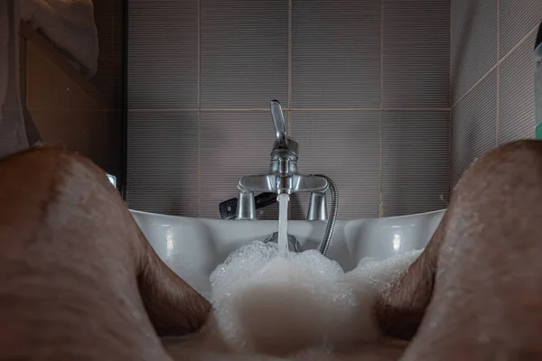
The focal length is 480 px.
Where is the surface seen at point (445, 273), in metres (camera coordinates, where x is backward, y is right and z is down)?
(-0.31, 0.11, 0.06)

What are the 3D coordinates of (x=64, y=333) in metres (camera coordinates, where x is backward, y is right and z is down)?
(-0.23, -0.10, 0.07)

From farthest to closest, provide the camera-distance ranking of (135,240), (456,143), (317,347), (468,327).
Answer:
(456,143) > (317,347) > (135,240) > (468,327)

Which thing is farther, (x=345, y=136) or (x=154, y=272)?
(x=345, y=136)

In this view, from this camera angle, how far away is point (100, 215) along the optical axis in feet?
1.07

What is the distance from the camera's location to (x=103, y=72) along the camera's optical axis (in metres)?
1.14

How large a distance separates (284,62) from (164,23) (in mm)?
331

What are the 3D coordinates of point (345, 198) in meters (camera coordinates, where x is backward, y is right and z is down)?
(-1.23, 0.19, 0.04)

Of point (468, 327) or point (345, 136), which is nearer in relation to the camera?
point (468, 327)

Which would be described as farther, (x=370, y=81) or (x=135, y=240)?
(x=370, y=81)

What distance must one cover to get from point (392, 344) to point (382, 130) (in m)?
0.84

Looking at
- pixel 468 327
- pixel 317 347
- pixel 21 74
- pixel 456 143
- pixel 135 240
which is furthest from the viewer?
pixel 456 143

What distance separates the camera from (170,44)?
1.27m

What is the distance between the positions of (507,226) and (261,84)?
1008mm

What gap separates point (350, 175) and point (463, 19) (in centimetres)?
45

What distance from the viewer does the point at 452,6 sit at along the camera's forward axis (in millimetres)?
1222

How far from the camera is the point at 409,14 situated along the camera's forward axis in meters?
1.24

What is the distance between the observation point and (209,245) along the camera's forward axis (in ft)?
3.17

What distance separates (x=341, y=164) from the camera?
1230 mm

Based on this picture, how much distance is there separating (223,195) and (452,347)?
1.02 metres

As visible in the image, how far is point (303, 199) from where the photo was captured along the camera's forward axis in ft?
4.00

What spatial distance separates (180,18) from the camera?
1.27m

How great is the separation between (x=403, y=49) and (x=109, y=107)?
2.47ft
